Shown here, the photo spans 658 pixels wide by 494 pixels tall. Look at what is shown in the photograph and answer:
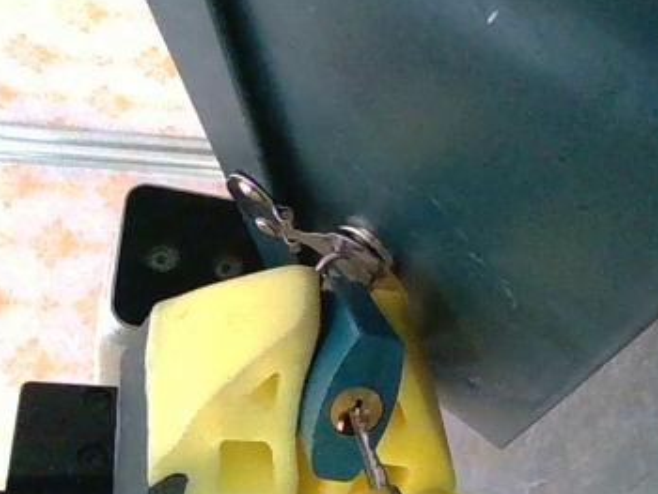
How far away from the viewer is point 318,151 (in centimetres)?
10.9

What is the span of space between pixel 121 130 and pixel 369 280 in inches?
31.81

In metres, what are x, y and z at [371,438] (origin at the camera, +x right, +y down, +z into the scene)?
(0.007, 0.030, 0.114)

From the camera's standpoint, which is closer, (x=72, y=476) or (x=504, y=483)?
(x=72, y=476)

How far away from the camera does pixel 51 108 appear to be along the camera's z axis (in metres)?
0.847

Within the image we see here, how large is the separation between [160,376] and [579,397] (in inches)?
9.82

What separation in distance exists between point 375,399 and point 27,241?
821mm

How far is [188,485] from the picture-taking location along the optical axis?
0.119 metres

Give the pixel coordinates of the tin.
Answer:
(596, 51)

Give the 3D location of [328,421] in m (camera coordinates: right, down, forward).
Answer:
(0.000, 0.026, 0.111)

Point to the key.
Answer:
[382,481]

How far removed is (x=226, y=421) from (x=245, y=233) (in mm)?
100

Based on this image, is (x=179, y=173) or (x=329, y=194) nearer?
(x=329, y=194)

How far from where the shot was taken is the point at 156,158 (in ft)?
2.965

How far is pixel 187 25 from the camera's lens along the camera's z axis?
97 mm

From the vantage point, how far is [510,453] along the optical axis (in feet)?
1.384

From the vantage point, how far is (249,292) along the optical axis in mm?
125

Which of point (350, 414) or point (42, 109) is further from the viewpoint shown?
point (42, 109)

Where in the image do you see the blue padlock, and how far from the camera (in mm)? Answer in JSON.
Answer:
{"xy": [354, 370], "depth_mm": 109}

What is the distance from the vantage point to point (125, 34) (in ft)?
2.411
